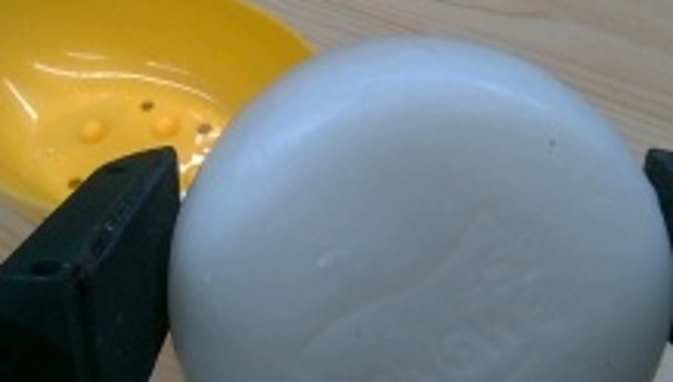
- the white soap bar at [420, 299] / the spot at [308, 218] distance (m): 0.016
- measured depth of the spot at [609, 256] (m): 0.077
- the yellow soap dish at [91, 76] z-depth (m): 0.204
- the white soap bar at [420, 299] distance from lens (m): 0.078
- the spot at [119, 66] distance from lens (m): 0.204
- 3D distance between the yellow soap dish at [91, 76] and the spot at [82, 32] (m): 0.013
